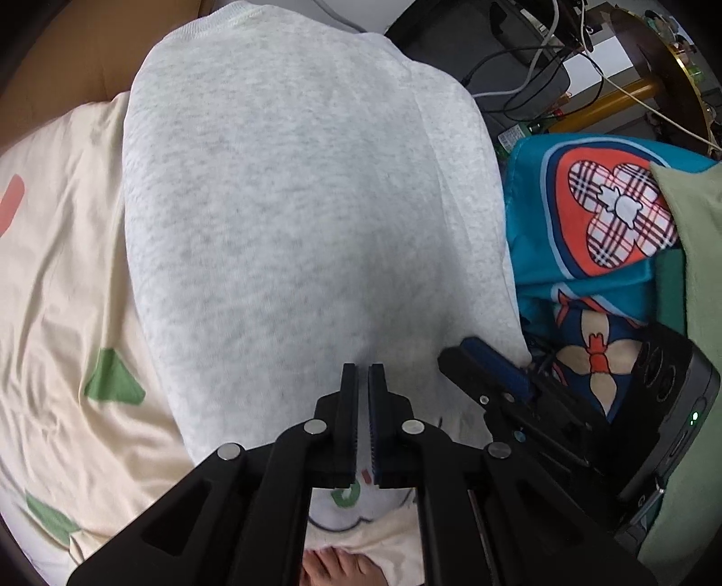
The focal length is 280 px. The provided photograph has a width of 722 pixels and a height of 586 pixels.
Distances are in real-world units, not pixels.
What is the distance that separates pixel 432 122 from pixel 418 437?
0.898 feet

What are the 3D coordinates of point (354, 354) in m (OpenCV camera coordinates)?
(-0.005, 0.034, 0.171)

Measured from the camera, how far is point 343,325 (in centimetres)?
16.9

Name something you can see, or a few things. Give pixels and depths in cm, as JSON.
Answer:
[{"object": "grey sweatshirt", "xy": [293, 216], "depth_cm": 15.2}]

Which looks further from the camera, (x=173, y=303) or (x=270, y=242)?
(x=270, y=242)

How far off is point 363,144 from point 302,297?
0.423 feet

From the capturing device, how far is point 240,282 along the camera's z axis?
0.131 meters

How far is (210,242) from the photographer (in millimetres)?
123

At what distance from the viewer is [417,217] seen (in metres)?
0.215

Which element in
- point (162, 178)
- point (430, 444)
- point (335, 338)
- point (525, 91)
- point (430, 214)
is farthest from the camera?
point (525, 91)

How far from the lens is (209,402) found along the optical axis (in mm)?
118

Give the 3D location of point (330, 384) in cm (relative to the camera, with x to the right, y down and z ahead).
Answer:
(-1.9, 4.9, 15.7)

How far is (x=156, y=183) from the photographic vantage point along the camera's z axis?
0.345 ft

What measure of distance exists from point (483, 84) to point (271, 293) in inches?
24.15

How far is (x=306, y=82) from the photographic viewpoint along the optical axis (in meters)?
0.166

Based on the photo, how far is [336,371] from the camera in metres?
0.161

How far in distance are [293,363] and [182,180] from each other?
11.7 centimetres

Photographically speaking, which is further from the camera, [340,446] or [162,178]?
[162,178]
